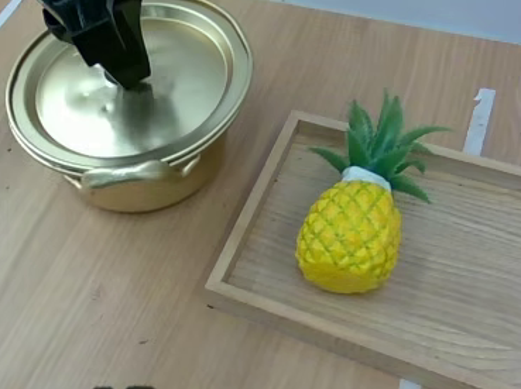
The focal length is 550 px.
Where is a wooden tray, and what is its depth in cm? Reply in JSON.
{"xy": [500, 312], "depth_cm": 32.9}
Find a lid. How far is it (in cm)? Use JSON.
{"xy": [81, 123], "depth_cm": 36.0}
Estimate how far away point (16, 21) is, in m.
0.542
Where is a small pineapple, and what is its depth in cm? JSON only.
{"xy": [346, 248], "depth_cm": 30.1}
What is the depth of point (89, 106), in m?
0.364
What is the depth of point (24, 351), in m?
0.364
